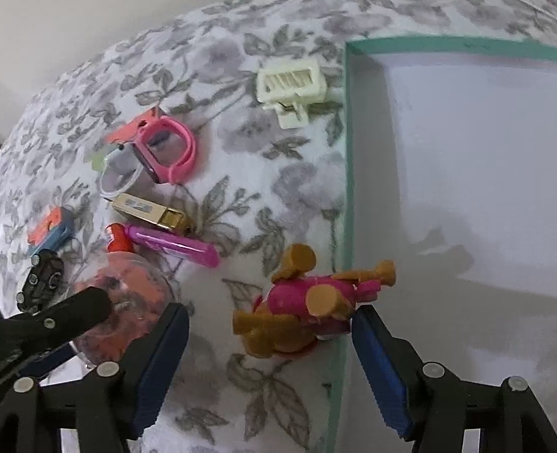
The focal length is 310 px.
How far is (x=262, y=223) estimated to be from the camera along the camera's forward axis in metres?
0.207

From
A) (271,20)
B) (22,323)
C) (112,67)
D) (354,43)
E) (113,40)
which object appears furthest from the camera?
(113,40)

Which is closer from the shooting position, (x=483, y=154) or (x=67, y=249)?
(x=483, y=154)

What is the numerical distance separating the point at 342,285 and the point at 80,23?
736 millimetres

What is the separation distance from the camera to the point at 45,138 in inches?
16.73

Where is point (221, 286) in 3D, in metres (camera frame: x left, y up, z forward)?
(0.037, -0.039, 0.197)

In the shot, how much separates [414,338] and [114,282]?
0.536 ft

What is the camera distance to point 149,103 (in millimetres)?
324

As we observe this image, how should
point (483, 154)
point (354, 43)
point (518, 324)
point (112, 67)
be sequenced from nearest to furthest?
point (518, 324)
point (483, 154)
point (354, 43)
point (112, 67)

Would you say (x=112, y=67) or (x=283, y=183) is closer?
(x=283, y=183)

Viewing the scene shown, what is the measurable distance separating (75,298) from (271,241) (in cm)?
12.3

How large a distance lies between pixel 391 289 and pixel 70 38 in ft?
2.602

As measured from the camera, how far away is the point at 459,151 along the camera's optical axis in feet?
0.584

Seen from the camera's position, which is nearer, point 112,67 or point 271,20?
point 271,20

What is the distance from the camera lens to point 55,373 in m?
0.210

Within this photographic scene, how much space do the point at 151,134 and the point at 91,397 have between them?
24.3cm

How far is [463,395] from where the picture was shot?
0.204ft

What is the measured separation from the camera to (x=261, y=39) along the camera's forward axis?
11.91 inches

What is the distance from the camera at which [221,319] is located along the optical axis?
188 millimetres

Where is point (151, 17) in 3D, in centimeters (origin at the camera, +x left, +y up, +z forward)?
(24.0, 40.2, 45.9)

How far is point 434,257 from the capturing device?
6.26 inches

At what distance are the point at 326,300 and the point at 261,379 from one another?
0.092 m

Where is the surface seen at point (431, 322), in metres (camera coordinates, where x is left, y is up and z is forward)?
(-0.082, -0.051, 0.146)
